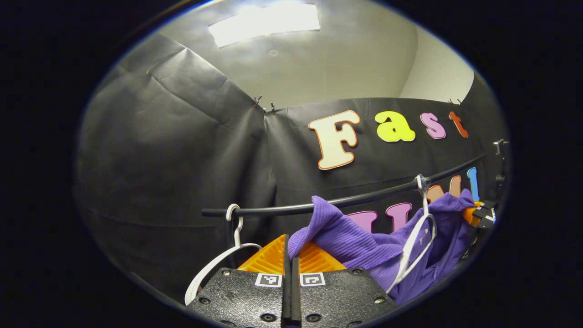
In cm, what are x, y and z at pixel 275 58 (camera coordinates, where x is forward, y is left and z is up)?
(112.6, 16.9, 129.9)

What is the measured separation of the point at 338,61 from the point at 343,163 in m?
1.46

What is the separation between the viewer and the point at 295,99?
1.82 m

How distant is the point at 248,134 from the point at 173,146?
34.4 cm

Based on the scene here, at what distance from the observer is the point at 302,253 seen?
0.10 meters

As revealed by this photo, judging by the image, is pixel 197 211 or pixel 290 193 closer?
pixel 197 211

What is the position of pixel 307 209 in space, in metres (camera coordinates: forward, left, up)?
(0.194, -0.023, -0.069)

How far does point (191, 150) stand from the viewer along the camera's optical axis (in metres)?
0.30

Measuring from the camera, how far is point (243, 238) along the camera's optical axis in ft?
1.23

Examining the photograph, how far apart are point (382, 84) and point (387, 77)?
0.17m

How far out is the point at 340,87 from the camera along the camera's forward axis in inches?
61.01

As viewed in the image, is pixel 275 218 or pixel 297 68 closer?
pixel 275 218

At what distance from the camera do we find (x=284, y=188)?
1.929ft

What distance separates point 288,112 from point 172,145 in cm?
68.4

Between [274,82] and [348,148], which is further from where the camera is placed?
[274,82]

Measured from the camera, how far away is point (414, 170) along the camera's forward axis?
465 millimetres

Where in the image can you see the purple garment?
[364,246]

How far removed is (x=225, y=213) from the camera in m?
0.20
